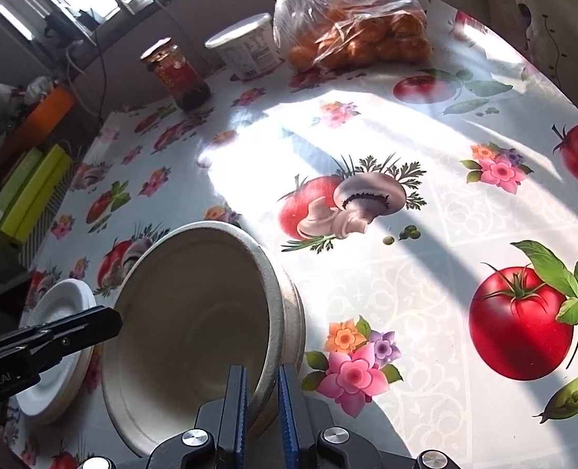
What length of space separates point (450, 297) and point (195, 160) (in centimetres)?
33.4

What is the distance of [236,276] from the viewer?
0.573 ft

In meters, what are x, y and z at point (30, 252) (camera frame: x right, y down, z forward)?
(-0.553, 0.012, 0.528)

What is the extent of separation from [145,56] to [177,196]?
295 millimetres

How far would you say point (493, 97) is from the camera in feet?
0.82

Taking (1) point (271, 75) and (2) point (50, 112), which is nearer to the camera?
(1) point (271, 75)

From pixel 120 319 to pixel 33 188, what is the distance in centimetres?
65.6

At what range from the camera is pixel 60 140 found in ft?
2.20

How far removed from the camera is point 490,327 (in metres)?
0.15

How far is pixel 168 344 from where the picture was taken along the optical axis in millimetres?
180

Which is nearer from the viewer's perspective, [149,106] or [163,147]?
[163,147]

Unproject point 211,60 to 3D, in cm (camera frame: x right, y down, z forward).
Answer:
(-16.8, -42.3, 67.0)

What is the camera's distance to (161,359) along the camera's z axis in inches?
6.88

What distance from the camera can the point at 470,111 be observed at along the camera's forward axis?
0.25 m

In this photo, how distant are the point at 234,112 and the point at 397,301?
359 millimetres

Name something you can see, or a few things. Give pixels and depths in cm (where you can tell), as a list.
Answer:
- inner bowl (198, 324): 18.7 cm
- outer bowl (295, 313)

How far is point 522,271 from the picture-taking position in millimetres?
156

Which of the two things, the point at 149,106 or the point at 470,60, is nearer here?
the point at 470,60
